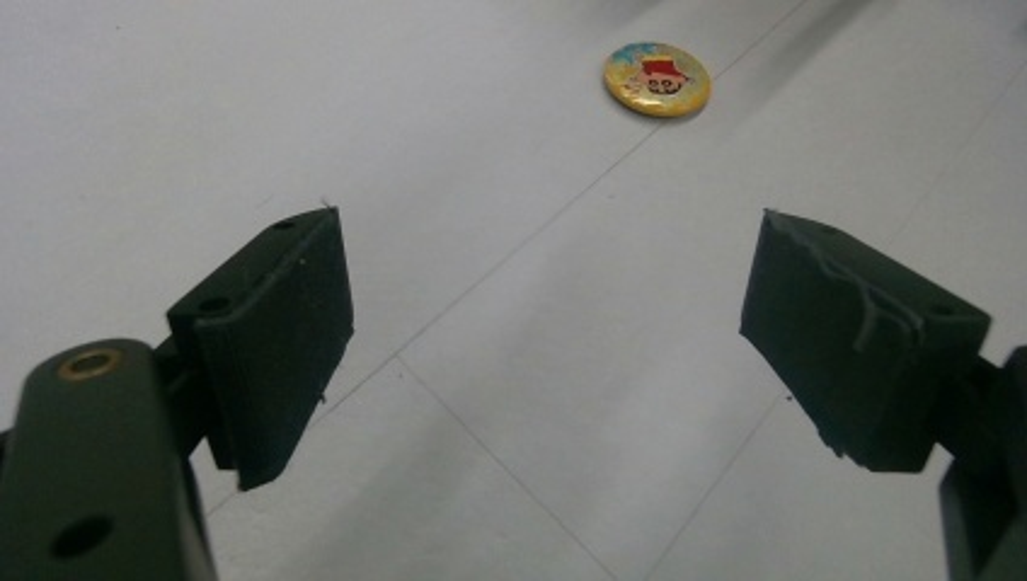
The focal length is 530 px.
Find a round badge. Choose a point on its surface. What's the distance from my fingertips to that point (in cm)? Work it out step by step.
Where the fingertips would meet: at (536, 268), depth ≈ 10.8 cm
Round badge: at (657, 78), depth ≈ 21.3 cm
Forward = object depth - fingertip depth = 21.3 - 10.8 = 10.5 cm
Right of the fingertips ≈ 5.4 cm
Down from the fingertips ≈ -8.2 cm
Total distance = √(forward² + right² + down²) = √(10.5² + 5.4² + (-8.2)²) = 14.4 cm
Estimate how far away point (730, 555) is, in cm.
13.8
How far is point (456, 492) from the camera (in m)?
0.143
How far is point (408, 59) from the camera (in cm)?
22.3
